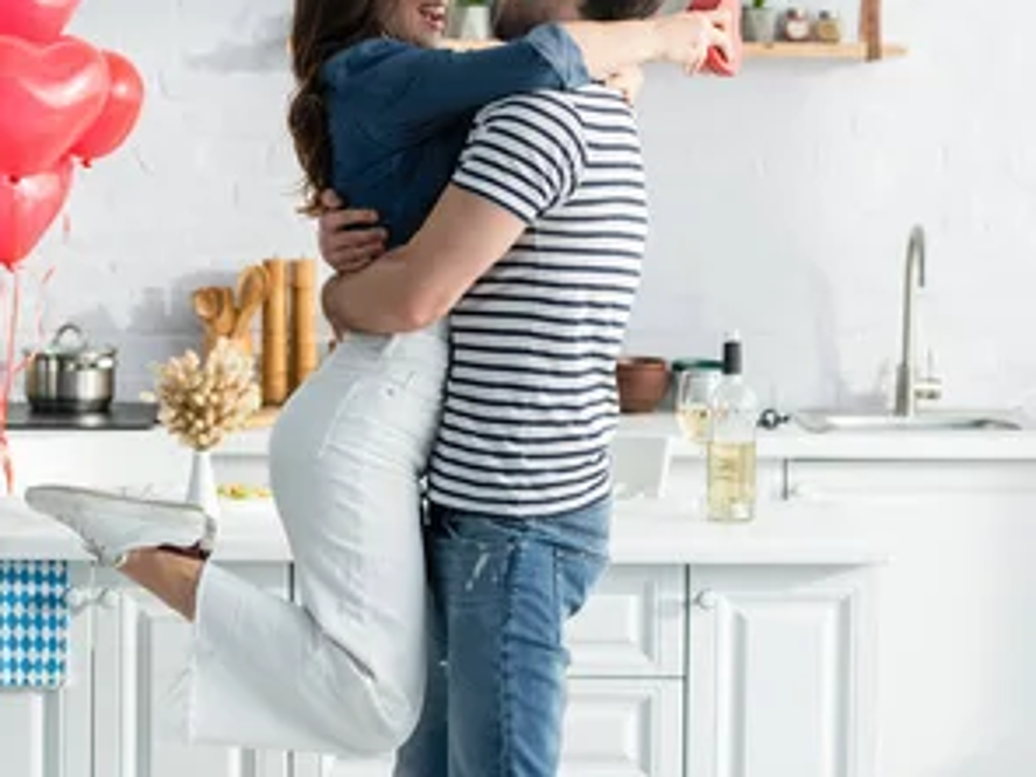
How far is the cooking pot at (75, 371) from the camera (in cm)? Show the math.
Opposite edges: (70, 324), (70, 417)
Physical size ≈ 17.5 cm
Size in pixels = 417 - 324 = 93 px
Focal length ≈ 3310 px
Distance = focal length * physical size / size in pixels = 3310 * 17.5 / 93 = 622.8 cm
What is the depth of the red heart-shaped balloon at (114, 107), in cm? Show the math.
Opposite edges: (124, 56), (88, 168)
Physical size ≈ 18.4 cm
Size in pixels = sqrt((124 - 88)^2 + (168 - 56)^2) = 118 px
Distance = focal length * physical size / size in pixels = 3310 * 18.4 / 118 = 516.1 cm
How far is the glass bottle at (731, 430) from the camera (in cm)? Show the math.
Opposite edges: (732, 338), (731, 522)
Physical size ≈ 26.1 cm
Size in pixels = sqrt((732 - 731)^2 + (522 - 338)^2) = 184 px
Distance = focal length * physical size / size in pixels = 3310 * 26.1 / 184 = 469.5 cm
